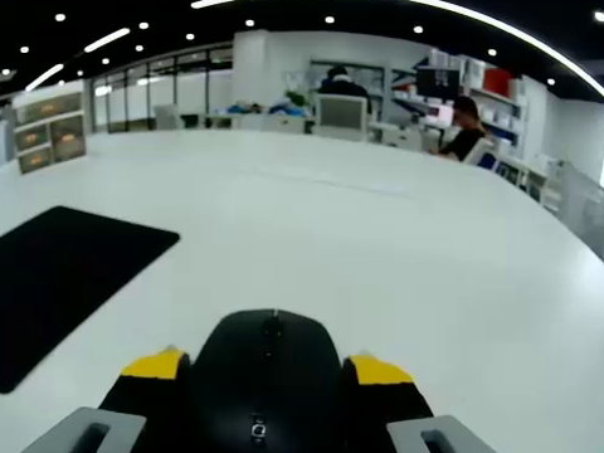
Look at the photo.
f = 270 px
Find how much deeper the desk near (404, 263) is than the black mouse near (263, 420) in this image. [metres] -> 0.151
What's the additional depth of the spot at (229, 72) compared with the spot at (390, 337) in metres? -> 4.778
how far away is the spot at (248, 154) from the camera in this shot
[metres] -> 0.563
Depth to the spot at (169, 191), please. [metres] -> 0.326
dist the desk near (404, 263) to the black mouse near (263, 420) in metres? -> 0.181
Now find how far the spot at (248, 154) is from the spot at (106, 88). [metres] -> 7.419
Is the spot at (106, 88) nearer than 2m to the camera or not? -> No.
